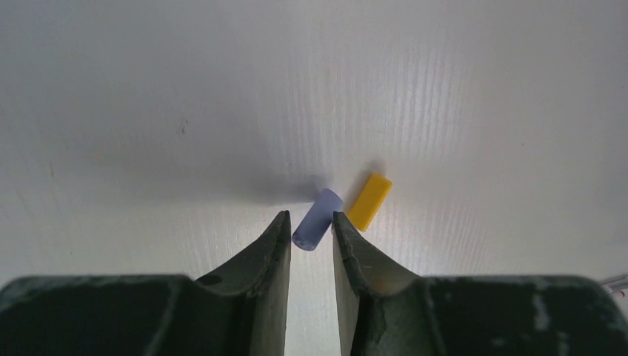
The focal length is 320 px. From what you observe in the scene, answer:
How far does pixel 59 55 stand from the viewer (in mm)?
99

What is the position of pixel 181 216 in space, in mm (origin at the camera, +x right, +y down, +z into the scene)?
(-58, 16, 137)

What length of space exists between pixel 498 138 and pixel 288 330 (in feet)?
0.574

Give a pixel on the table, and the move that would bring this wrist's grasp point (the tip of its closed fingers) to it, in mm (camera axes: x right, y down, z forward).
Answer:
(185, 90), offset (-47, -51, -32)

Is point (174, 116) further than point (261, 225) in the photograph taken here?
No

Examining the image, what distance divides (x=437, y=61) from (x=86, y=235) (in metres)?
0.172

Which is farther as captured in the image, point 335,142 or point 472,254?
point 472,254

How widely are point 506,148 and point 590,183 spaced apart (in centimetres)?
12.4

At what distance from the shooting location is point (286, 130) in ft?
0.456

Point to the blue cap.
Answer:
(317, 219)

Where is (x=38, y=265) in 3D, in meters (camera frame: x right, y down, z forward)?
(-0.108, 0.033, 0.123)

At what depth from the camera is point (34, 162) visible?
10.8 cm

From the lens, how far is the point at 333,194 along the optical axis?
15.9cm

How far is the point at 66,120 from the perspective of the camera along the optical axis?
10.7cm

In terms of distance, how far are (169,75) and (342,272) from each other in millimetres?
90

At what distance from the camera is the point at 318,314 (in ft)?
0.652

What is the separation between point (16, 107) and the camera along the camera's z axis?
10.0 centimetres

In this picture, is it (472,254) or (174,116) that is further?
(472,254)

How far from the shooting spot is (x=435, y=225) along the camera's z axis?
20.6 centimetres

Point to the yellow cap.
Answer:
(369,201)
